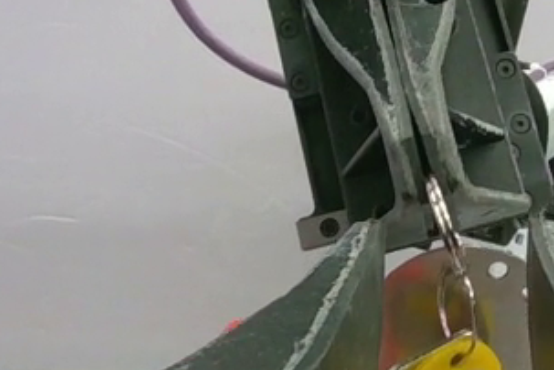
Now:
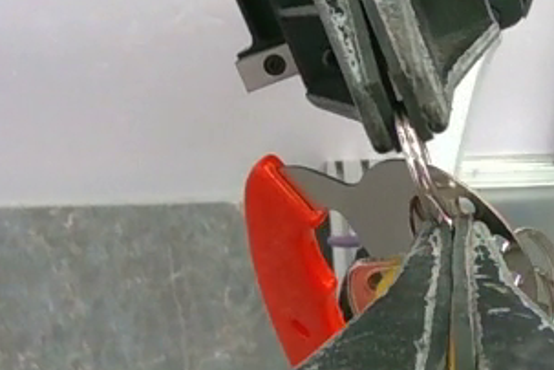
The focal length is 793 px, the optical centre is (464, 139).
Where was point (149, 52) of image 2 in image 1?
[232, 238]
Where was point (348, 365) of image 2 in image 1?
on the gripper
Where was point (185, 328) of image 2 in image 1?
out of view
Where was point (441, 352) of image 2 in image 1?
on the gripper
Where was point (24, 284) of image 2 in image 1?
out of view
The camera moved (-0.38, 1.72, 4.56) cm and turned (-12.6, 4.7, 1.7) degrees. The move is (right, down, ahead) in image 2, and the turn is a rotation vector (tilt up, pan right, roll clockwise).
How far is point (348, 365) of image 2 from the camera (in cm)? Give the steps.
Match in image 1: it moves with the camera, so can't triangulate
Estimated depth ≈ 8.3 cm
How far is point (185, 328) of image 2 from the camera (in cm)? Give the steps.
Match in image 1: out of view, so can't triangulate
Estimated depth ≈ 70.1 cm
